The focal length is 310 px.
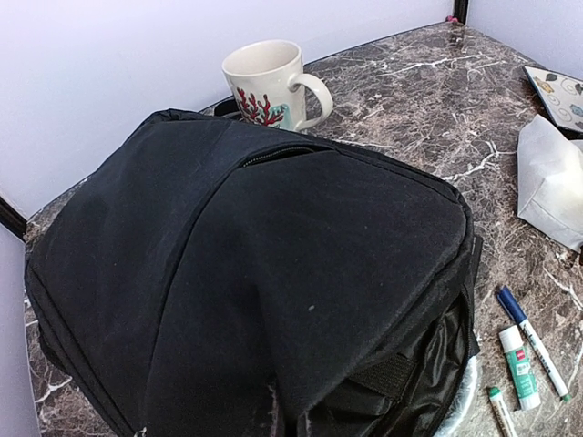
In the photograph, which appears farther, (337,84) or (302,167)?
(337,84)

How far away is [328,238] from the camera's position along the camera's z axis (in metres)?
0.126

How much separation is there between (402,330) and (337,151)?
0.367 ft

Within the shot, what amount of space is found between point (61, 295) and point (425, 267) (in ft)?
0.906

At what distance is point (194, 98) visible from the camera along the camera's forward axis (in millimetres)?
528

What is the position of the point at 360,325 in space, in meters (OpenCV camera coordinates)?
(0.024, 0.033, 0.093)

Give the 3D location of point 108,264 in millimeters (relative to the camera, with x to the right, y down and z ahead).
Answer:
(-130, 33, 206)

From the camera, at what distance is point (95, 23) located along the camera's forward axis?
0.349 meters

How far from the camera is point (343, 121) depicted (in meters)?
0.441

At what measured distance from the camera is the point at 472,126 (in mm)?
397

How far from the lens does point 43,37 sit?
315mm

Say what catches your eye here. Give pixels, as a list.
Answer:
- flower-patterned book (561, 91)

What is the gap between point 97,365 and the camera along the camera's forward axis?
0.177 m

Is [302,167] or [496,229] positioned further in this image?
[496,229]

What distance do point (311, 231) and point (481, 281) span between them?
0.245m

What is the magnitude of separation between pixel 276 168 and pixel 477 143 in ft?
1.181

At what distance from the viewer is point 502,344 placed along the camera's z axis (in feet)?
0.759

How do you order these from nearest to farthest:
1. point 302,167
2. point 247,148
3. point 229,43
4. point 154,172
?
point 302,167, point 247,148, point 154,172, point 229,43
